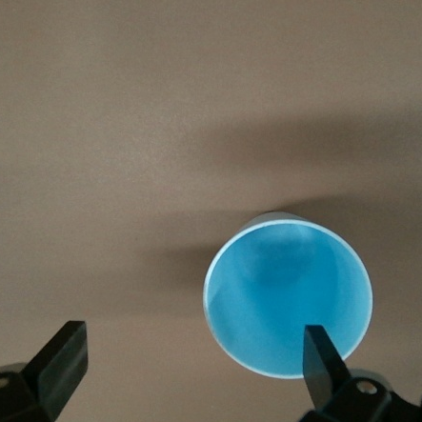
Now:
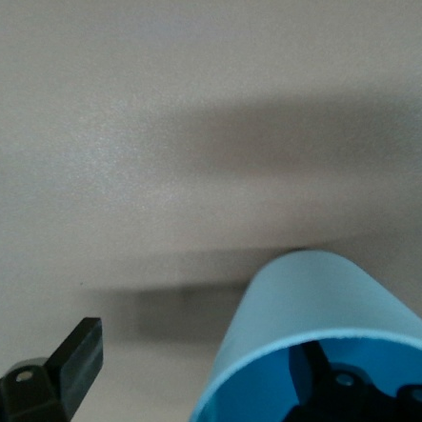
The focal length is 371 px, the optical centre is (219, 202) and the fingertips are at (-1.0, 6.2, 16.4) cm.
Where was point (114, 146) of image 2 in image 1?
[161, 147]
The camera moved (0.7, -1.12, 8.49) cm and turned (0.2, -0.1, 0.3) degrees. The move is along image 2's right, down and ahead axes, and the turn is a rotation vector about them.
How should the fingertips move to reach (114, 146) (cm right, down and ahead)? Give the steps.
In image 1: (161, 147)
Lens distortion: small
Without the rotation = (161, 147) rotated by (-0.2, 0.1, -0.3) degrees = (161, 149)
Shift in x = 161 - 114 = 47 px
Pixels from centre = 161 - 219 = -58 px
Depth = (focal length * move right - pixels from centre * move ahead) / shift = (371 * 0.7 - (-58) * 8.49) / 47 = (259.7 - (-492.42)) / 47 = 752.12 / 47 = 16.0 cm
Right of the camera = (x - centre x) * depth / focal length = (114 - 219) * 16.0 / 371 = -4.5 cm
Down from the camera = (y - centre y) * depth / focal length = (146 - 202) * 16.0 / 371 = -2.4 cm
From the fingertips = (right, down, depth) - fingertips = (-4.5, -2.4, 16.0) - (-1.0, 6.2, 16.4) = (-3.5, -8.6, -0.4) cm
Would the fingertips close on that exact spot? no
